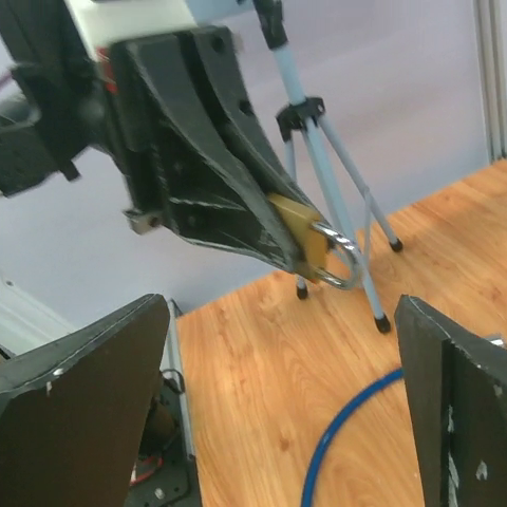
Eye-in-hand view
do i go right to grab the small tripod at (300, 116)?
yep
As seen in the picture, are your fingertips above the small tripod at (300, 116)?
Nope.
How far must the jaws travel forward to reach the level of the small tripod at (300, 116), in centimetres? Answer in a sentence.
The small tripod at (300, 116) lies ahead of the gripper tips, along the gripper axis, by 38.5 centimetres.
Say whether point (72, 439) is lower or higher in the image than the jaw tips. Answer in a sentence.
In the image, point (72, 439) appears lower than the jaw tips.
